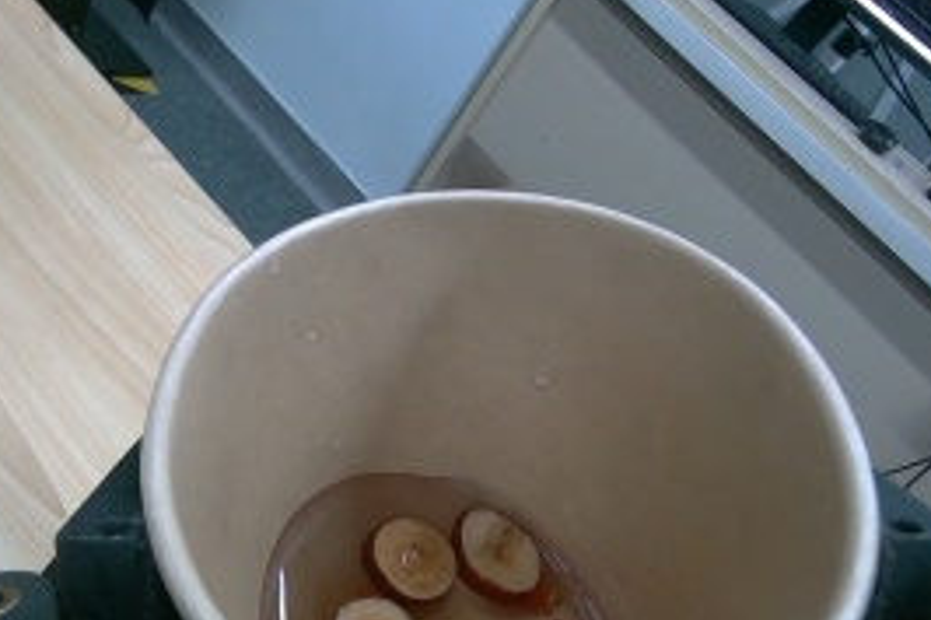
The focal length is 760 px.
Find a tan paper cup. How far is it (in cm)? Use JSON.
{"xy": [498, 338], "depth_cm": 11.5}
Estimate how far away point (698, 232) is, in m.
1.31
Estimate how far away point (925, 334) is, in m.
1.16
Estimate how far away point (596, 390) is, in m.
0.11
